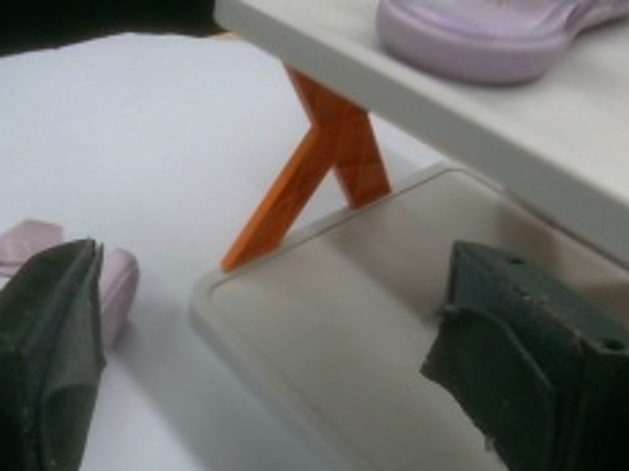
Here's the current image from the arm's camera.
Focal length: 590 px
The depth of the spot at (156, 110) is 46.9 centimeters.
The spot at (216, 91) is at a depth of 50.9 centimeters.
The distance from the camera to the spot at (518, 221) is 42.6 centimeters.
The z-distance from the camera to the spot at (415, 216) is 40.8 centimeters.
